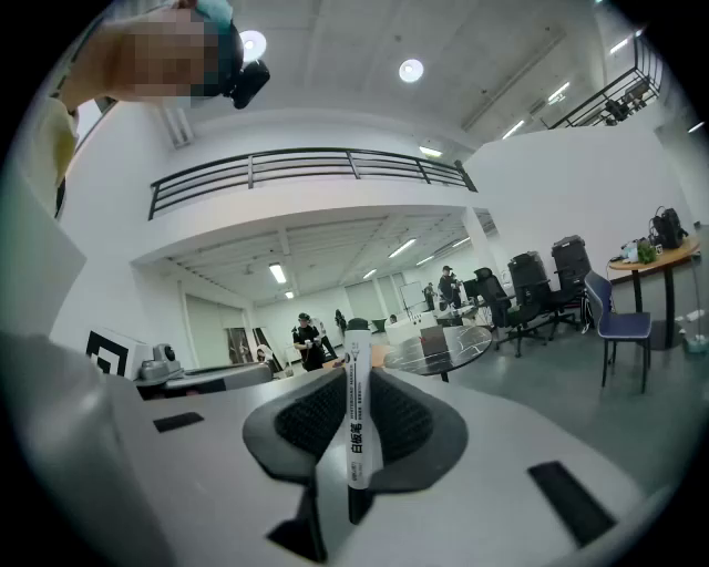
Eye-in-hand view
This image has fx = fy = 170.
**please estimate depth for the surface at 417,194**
Approx. 242.0 centimeters

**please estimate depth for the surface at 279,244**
Approx. 271.2 centimeters

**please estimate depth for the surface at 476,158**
Approx. 298.2 centimeters

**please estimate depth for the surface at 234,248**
Approx. 230.4 centimeters

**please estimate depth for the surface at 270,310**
Approx. 595.2 centimeters

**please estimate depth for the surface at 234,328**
Approx. 444.2 centimeters

